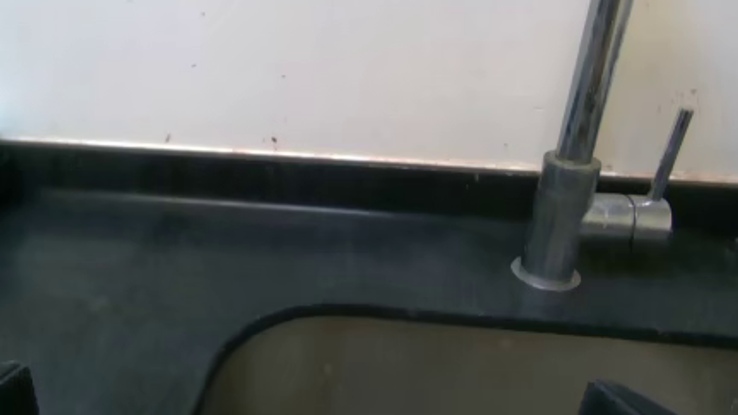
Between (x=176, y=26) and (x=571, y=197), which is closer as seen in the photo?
(x=571, y=197)

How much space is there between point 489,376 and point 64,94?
1.451 ft

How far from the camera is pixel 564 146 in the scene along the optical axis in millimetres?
399

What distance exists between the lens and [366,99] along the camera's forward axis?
496 millimetres

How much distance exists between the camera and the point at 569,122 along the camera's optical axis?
15.38 inches

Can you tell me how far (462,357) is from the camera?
354 mm

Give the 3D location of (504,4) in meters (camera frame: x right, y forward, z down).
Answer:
(0.108, 0.462, -0.163)

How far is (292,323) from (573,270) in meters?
0.21

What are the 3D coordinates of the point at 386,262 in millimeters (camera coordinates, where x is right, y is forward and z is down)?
(13, 432, 42)

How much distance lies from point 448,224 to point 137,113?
30.2cm

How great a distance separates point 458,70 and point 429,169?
3.45 inches

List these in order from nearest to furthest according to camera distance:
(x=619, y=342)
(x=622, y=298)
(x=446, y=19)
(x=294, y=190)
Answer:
(x=619, y=342) < (x=622, y=298) < (x=446, y=19) < (x=294, y=190)

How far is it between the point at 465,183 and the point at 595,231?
116 mm

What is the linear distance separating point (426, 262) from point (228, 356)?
17.4 cm

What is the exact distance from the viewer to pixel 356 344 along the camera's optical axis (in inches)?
13.76

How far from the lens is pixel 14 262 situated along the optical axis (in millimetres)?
399

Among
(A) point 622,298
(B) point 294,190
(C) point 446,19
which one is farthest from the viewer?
(B) point 294,190

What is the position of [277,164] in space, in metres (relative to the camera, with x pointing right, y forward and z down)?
(-0.084, 0.504, -0.039)

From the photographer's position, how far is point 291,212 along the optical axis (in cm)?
49.5

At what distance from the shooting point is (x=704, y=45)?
477 mm

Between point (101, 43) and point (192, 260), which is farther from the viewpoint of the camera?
point (101, 43)

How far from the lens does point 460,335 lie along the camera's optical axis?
0.36 meters

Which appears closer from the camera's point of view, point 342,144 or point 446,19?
point 446,19
